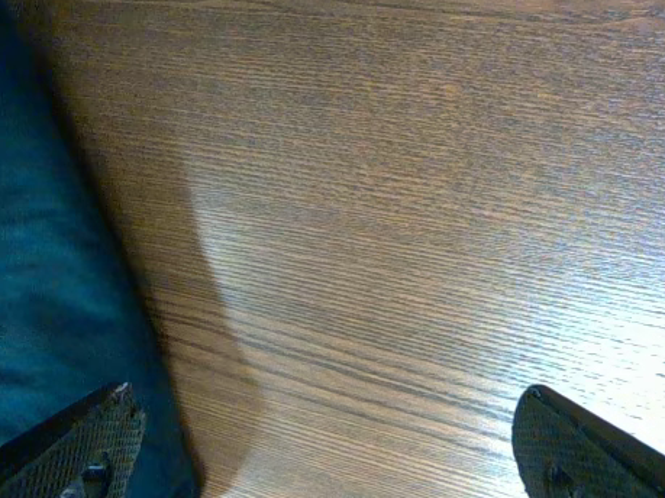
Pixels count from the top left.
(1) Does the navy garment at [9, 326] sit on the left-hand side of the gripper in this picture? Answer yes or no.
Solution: yes
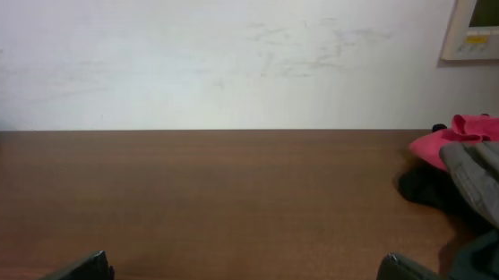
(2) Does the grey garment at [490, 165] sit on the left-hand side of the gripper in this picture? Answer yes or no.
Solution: no
